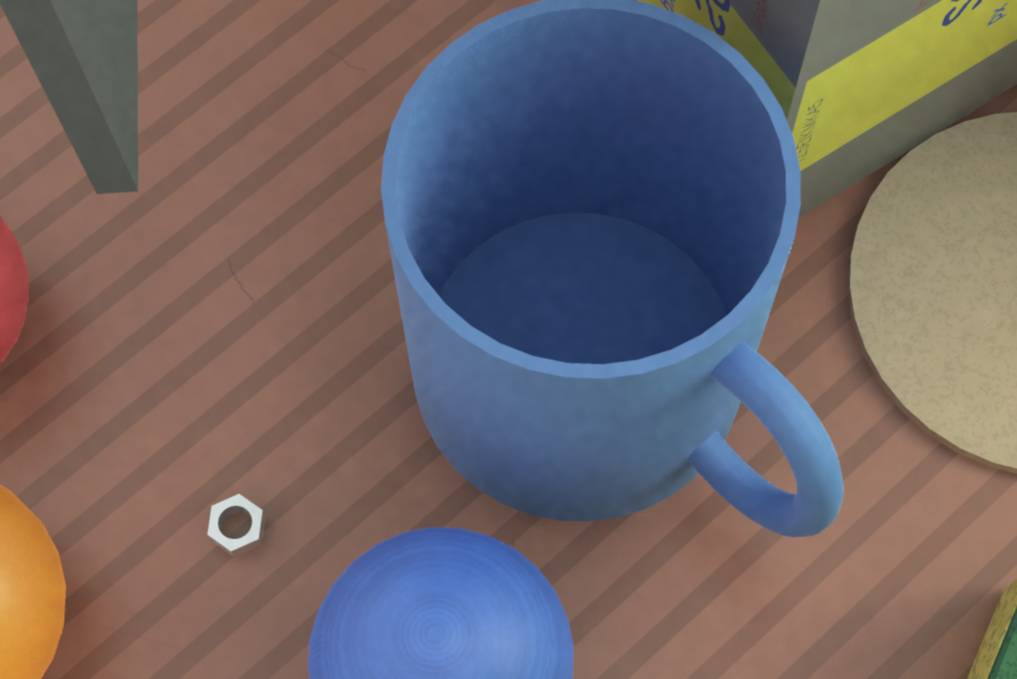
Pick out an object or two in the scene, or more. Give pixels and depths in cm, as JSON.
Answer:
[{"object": "nut", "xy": [230, 509], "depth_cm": 48.5}]

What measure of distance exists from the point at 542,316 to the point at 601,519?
55mm

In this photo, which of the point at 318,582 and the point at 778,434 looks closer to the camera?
the point at 778,434

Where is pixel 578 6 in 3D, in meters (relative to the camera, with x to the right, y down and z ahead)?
(0.015, -0.071, 0.411)

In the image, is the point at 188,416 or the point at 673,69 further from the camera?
the point at 188,416

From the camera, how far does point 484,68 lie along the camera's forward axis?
42.2 cm

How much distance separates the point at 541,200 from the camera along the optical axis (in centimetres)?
50.2

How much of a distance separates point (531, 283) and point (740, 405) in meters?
0.063

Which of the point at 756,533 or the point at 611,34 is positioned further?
the point at 756,533

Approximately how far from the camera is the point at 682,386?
402 millimetres

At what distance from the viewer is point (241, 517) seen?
48.9 cm

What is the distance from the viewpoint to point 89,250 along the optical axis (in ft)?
1.687

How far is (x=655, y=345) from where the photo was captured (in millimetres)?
499

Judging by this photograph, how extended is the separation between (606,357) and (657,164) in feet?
0.179

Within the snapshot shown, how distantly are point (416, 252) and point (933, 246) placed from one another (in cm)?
14.3

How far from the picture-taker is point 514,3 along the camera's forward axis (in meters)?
0.538

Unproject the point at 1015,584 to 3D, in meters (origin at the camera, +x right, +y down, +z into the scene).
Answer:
(0.121, 0.059, 0.463)

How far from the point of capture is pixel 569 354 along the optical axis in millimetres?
498
